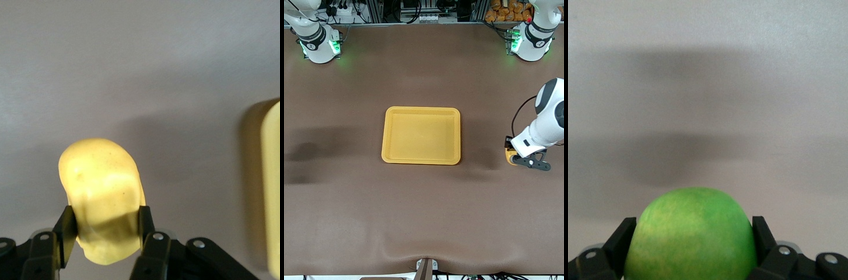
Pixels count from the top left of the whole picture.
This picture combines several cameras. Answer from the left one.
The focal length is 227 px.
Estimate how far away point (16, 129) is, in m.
0.27
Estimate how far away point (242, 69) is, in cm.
27.0
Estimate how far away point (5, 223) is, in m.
0.30
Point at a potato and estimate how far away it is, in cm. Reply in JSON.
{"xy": [101, 196], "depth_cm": 15.0}
